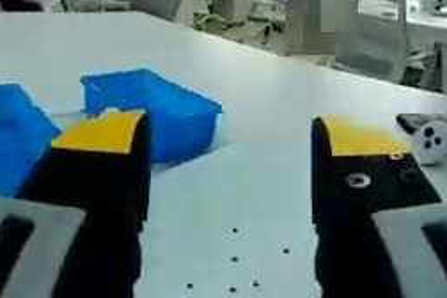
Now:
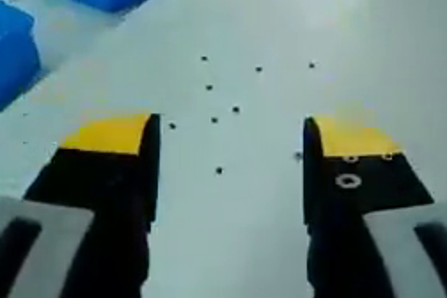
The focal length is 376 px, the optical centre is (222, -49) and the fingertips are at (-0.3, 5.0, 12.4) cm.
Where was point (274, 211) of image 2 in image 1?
out of view
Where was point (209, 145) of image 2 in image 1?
out of view
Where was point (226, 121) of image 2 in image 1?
[244, 293]
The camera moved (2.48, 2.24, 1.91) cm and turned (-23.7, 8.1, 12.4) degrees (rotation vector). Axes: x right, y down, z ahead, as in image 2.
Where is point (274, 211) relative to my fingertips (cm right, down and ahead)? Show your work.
Match in image 1: out of view, so can't triangulate
Depth ≈ 18.8 cm
Right of the camera ≈ 3.1 cm
Down from the camera ≈ 16.0 cm
Offset = (right, down, depth) - fingertips = (3.1, 16.0, 18.8) - (-0.3, 5.0, 12.4) = (3.4, 11.0, 6.4) cm
Would the fingertips close on that exact spot? no
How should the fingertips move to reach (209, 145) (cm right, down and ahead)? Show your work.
Match in image 1: out of view, so can't triangulate
Depth ≈ 24.2 cm
Right of the camera ≈ -1.0 cm
Down from the camera ≈ 13.8 cm
Offset = (right, down, depth) - fingertips = (-1.0, 13.8, 24.2) - (-0.3, 5.0, 12.4) = (-0.7, 8.8, 11.8) cm
Would the fingertips close on that exact spot? no
